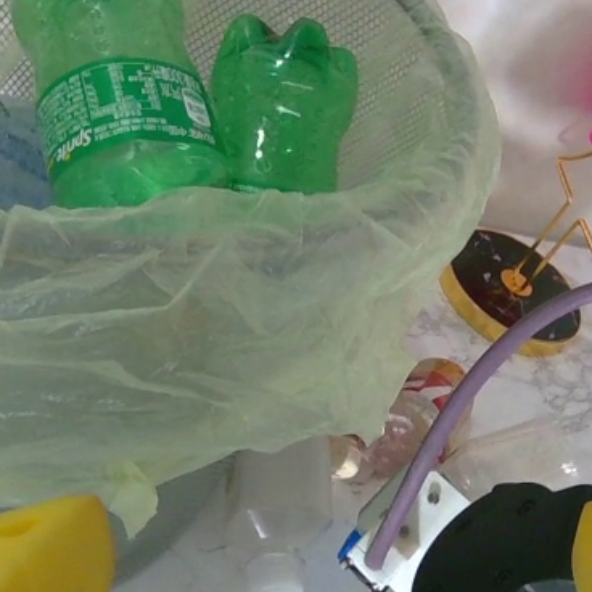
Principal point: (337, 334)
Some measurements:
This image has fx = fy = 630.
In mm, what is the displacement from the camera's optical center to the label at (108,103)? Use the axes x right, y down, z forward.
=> (-72, -73, 197)
